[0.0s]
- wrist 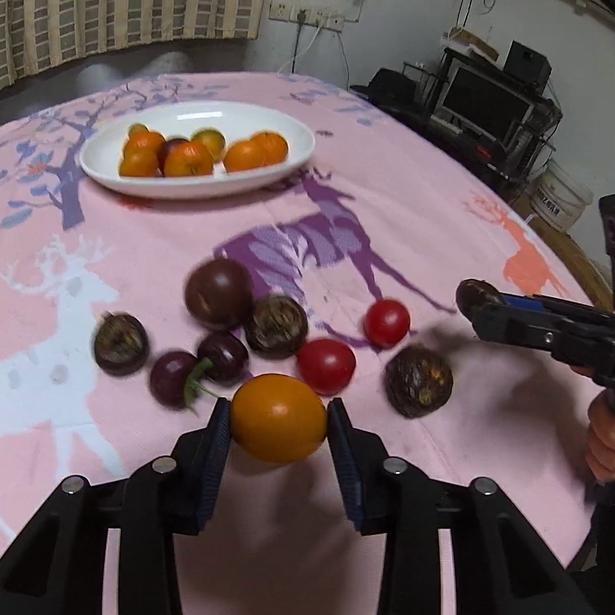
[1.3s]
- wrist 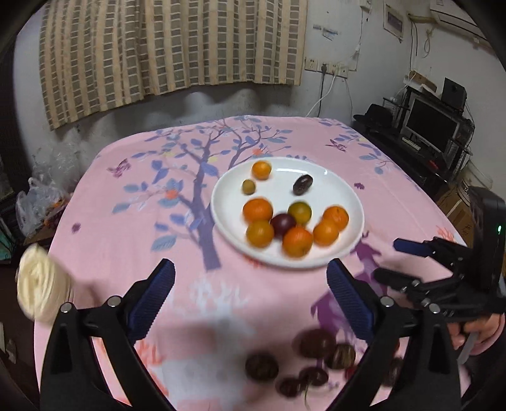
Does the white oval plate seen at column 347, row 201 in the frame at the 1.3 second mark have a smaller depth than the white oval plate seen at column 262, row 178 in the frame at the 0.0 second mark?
no
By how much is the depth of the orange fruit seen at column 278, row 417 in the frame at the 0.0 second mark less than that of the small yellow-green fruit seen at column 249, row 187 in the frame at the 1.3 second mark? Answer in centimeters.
24.0
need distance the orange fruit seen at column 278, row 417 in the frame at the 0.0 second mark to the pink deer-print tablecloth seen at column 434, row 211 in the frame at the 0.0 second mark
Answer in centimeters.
31.2
